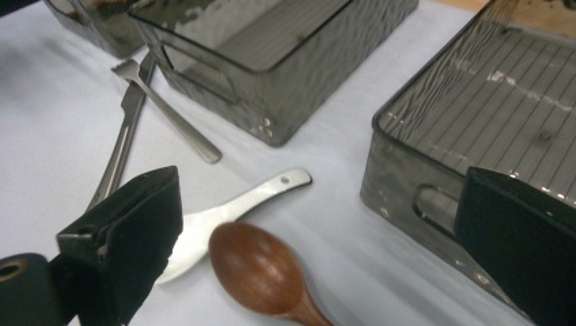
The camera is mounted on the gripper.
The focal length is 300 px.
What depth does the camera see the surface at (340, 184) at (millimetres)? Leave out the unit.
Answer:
214
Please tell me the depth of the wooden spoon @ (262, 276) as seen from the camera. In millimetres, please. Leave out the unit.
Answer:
166
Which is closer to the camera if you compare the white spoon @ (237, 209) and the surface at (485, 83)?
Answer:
white spoon @ (237, 209)
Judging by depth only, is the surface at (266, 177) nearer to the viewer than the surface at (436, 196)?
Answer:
Nope.
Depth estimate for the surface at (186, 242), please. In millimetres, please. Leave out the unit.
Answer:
192
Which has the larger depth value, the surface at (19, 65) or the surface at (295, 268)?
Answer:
surface at (19, 65)
